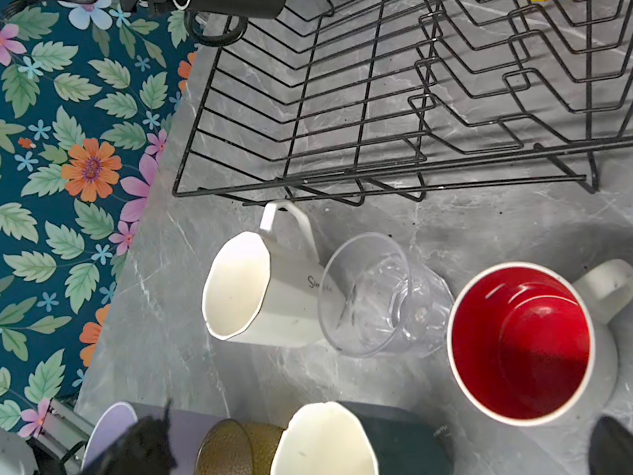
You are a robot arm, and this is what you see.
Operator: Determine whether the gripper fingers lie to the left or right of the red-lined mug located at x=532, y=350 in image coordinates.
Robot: left
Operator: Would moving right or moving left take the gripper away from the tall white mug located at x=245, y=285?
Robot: right
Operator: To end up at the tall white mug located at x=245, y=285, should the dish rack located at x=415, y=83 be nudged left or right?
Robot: left
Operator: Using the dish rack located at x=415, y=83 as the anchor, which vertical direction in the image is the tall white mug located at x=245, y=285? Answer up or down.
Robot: down
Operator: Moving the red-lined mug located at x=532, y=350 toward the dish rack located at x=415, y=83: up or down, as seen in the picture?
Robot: up
